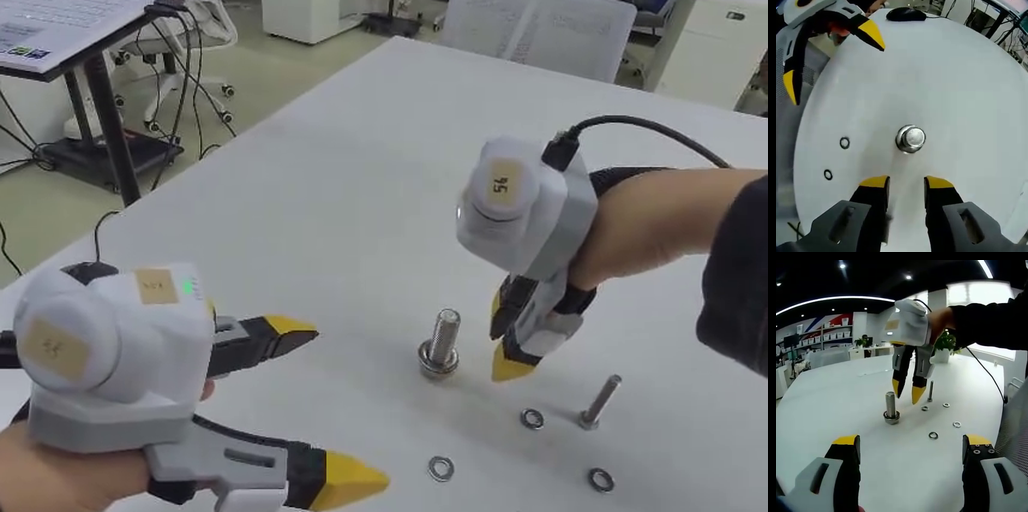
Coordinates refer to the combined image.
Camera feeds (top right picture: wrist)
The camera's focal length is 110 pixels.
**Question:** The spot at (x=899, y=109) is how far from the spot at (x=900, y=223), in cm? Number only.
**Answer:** 18.5

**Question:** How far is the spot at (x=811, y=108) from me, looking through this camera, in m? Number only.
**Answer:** 0.164

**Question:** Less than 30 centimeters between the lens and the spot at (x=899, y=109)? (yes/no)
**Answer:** Yes.

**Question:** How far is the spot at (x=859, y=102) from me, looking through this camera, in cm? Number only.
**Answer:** 16.5

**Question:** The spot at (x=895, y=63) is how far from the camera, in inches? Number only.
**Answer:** 7.0

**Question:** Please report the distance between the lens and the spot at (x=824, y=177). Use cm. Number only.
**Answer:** 14.4

